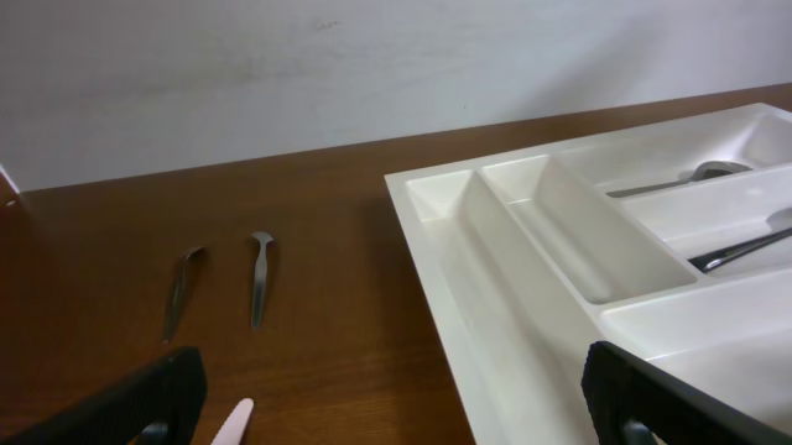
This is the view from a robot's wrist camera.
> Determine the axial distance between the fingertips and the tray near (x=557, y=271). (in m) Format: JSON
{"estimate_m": 0.159}
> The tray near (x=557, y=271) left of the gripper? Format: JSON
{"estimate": false}
